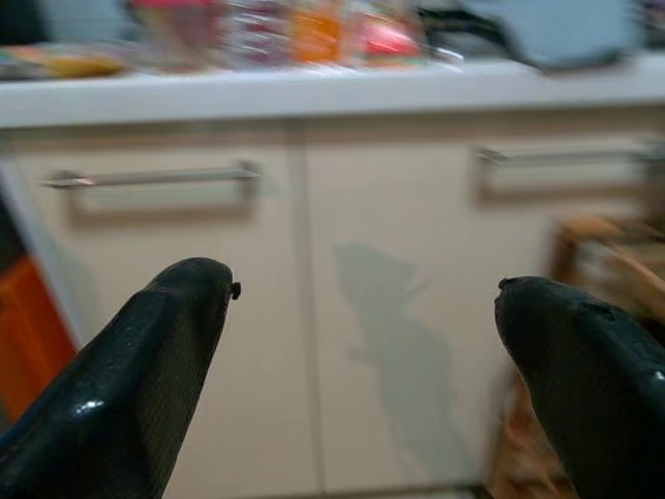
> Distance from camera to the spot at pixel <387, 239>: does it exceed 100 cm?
no
